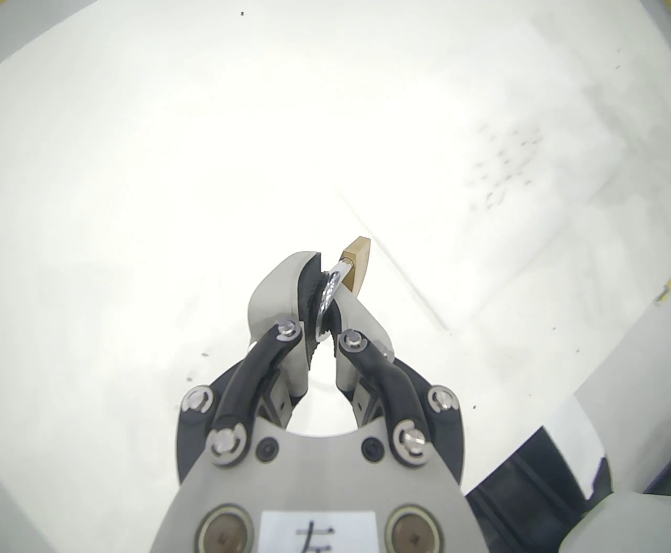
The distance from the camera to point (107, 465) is 19.4 centimetres.
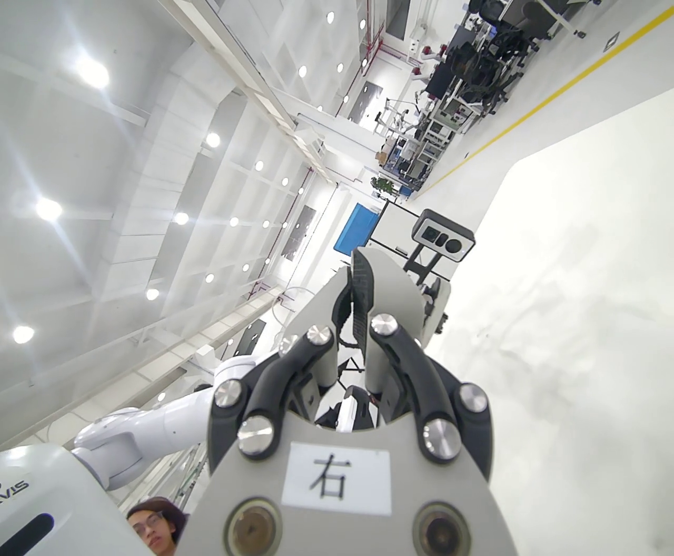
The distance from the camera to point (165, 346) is 474.7 centimetres.
